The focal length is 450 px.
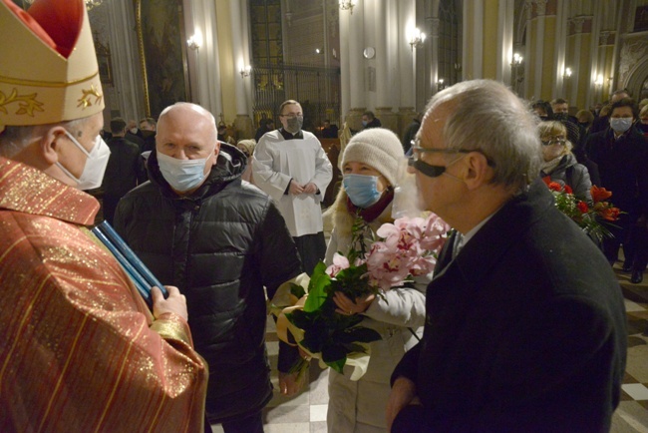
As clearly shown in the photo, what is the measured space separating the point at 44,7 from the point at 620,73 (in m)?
31.6

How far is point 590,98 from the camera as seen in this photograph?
72.0ft

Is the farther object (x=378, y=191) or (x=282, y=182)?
(x=282, y=182)

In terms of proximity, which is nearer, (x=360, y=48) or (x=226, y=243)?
(x=226, y=243)

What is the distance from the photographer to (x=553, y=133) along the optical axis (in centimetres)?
386

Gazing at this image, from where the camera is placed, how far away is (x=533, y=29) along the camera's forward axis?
20078 mm

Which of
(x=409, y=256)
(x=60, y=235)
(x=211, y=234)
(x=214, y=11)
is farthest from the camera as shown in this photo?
(x=214, y=11)

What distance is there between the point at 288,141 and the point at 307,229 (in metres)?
0.95

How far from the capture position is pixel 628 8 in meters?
25.4

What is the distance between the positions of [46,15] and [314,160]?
3734 millimetres

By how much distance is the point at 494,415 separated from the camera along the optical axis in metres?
1.02

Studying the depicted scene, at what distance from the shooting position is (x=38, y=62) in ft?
3.53

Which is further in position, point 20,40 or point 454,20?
point 454,20

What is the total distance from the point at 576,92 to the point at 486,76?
11926mm

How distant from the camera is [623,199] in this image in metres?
5.21

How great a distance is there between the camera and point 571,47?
74.3ft

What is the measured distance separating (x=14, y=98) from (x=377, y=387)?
61.0 inches

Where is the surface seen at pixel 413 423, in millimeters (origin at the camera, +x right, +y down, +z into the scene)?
(242, 560, 1229)

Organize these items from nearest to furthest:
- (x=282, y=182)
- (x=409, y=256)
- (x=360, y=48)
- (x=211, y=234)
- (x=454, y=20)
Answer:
(x=409, y=256) < (x=211, y=234) < (x=282, y=182) < (x=360, y=48) < (x=454, y=20)

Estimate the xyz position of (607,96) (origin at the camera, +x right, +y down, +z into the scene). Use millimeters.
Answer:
(15569, -6594, 24891)

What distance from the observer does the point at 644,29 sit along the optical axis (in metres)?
24.8

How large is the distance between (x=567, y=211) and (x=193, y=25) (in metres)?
14.1

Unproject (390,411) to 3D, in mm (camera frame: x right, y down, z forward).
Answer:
(197, 580, 1349)
